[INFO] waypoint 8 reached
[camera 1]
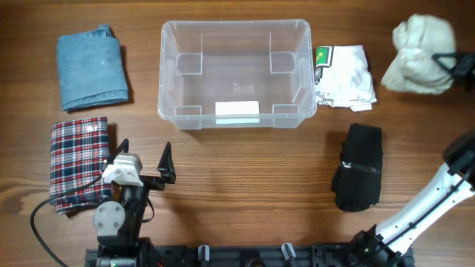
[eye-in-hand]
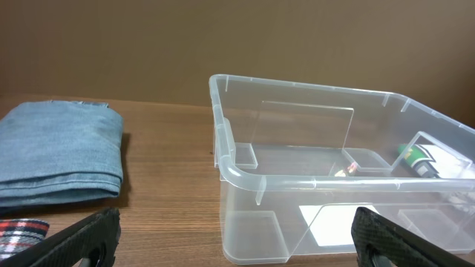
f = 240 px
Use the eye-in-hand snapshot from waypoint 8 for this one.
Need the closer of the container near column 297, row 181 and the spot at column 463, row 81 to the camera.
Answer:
The container near column 297, row 181
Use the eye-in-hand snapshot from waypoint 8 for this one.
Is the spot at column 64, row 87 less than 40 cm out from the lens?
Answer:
No
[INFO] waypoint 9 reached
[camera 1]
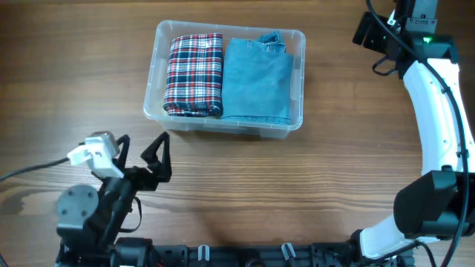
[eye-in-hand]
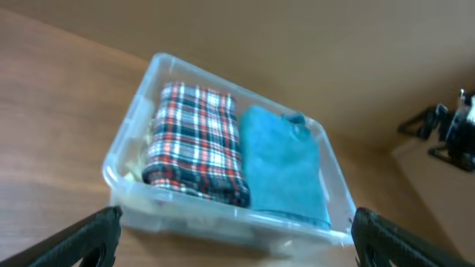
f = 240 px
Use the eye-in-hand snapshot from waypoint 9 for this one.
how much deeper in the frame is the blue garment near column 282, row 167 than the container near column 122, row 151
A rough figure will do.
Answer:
About 14 cm
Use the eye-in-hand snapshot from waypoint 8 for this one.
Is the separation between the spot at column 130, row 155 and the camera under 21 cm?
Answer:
No
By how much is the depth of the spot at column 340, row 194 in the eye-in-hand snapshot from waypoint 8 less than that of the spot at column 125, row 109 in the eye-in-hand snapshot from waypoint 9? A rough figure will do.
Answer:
27 cm
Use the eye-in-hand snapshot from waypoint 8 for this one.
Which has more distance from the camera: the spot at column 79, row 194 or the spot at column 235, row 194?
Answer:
The spot at column 79, row 194
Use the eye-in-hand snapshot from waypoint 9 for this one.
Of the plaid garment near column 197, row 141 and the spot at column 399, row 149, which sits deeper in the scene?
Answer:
The spot at column 399, row 149
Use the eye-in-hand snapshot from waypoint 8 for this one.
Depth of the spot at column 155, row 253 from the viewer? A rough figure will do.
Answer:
About 26 cm
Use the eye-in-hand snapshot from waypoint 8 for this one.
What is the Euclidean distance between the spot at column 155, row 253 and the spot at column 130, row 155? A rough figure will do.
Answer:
About 19 cm
